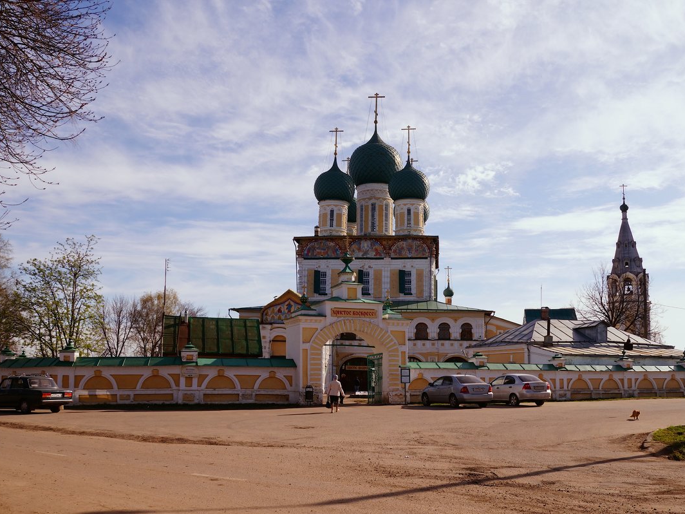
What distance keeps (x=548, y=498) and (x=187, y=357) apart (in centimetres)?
2017

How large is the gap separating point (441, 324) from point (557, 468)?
40668 millimetres

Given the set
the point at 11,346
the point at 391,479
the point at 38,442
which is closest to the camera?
the point at 391,479

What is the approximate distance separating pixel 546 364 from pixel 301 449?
21734 mm

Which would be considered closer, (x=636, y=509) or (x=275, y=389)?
(x=636, y=509)

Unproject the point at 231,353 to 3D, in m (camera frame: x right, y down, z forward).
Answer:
(-5.17, 4.51, 33.07)

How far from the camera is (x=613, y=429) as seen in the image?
16.8 metres

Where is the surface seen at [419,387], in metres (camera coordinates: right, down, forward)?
(3.15, 5.35, 29.35)

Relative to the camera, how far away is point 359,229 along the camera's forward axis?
57.6m

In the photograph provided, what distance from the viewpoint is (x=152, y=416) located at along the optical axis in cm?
2136

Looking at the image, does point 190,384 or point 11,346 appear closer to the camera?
point 190,384

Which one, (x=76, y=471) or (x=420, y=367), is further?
(x=420, y=367)

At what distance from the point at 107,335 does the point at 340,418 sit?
43.8m

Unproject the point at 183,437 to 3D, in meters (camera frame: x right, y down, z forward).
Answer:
(-3.44, 3.90, 15.37)

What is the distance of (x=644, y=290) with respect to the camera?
64.7 m

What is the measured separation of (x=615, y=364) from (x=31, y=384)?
88.7 feet

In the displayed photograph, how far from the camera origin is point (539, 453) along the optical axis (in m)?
12.9

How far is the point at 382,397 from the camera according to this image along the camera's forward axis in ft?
93.8

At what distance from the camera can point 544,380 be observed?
3181cm

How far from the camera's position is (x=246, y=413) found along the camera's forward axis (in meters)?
23.0

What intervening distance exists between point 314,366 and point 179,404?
5.30m

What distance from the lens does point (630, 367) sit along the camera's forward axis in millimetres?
34775

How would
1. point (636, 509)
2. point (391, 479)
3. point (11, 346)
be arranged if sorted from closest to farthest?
point (636, 509) < point (391, 479) < point (11, 346)
